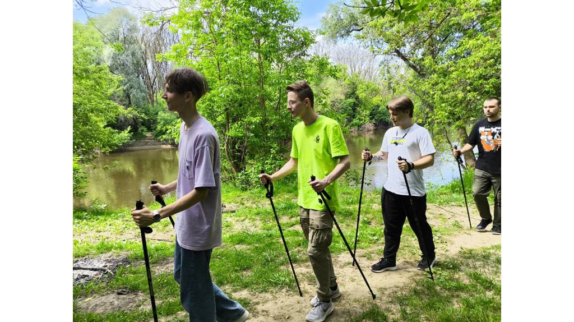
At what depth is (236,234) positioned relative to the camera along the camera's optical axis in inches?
206

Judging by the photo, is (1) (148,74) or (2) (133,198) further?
(1) (148,74)

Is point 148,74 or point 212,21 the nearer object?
point 212,21

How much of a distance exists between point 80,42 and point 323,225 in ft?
38.5

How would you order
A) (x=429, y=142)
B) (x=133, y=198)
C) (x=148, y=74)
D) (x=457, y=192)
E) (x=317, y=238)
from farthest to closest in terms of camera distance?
1. (x=148, y=74)
2. (x=133, y=198)
3. (x=457, y=192)
4. (x=429, y=142)
5. (x=317, y=238)

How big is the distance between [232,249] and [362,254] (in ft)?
6.11

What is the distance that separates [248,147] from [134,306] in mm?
7002

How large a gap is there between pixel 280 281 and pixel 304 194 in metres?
1.20

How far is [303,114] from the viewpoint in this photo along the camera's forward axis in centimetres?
265

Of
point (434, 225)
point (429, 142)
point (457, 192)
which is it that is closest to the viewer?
point (429, 142)

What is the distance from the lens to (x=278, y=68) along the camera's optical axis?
9086mm

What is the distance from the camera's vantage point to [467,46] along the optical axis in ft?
27.3

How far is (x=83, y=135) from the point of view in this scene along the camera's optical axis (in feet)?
28.9

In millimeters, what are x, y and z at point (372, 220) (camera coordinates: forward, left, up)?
(5551, -1545, -1079)

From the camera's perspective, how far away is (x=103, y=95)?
38.8ft

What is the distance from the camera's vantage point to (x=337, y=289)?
3.00 meters

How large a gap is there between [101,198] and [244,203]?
21.9ft

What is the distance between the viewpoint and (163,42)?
468 inches

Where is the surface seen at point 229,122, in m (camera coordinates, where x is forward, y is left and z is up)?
(9.20, 1.72, 1.17)

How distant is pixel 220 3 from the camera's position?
8.27m

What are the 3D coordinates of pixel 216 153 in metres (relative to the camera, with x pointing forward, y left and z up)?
(2.01, 0.46, 0.05)

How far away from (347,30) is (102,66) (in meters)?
10.5

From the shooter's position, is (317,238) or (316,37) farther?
(316,37)
